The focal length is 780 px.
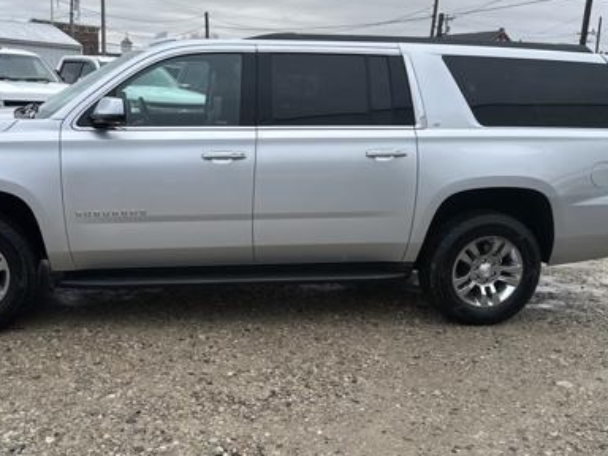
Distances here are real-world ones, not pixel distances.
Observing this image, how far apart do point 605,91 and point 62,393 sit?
413 cm

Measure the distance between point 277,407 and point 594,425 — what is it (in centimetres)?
161

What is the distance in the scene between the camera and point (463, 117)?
529 centimetres

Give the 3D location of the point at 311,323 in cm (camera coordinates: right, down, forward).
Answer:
(5, 66, 540)

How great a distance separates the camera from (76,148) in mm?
4663

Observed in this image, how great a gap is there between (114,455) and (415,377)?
6.07 feet

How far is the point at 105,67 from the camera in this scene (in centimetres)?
518

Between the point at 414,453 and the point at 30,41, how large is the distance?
46723 mm

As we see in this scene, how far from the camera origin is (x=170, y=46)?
4.94 meters

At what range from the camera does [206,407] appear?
3977 mm

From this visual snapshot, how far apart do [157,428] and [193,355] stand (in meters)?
0.97

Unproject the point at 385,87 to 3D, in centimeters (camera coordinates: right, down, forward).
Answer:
(53, -92, 523)

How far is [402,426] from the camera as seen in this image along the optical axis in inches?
154

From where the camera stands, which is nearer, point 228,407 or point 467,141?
point 228,407

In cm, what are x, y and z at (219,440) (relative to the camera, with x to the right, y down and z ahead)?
(-40, 100, 365)

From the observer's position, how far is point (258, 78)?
16.5ft

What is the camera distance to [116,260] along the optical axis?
4.87 metres

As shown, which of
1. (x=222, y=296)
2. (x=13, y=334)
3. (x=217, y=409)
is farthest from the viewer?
(x=222, y=296)

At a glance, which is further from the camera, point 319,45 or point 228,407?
point 319,45

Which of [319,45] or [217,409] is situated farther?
[319,45]

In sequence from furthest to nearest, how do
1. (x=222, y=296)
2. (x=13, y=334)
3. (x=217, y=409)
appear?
(x=222, y=296), (x=13, y=334), (x=217, y=409)

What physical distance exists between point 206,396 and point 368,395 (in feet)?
2.85

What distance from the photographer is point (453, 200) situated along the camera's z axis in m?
5.36
